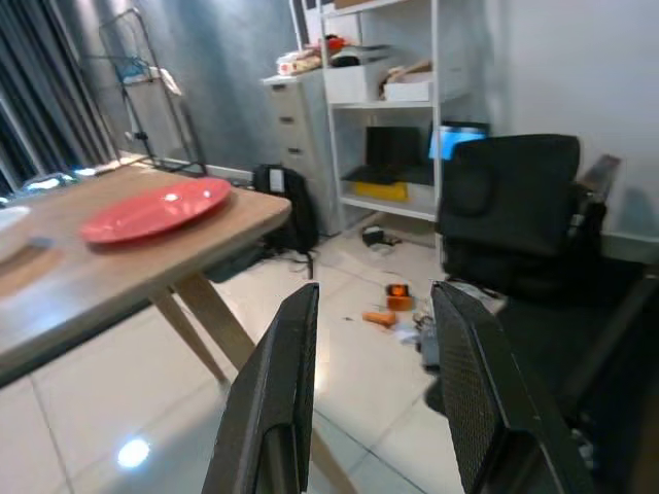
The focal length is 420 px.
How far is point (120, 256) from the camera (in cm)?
49.6
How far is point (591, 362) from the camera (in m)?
0.852
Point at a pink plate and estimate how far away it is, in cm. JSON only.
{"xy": [155, 208], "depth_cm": 62.2}
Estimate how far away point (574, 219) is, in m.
1.076
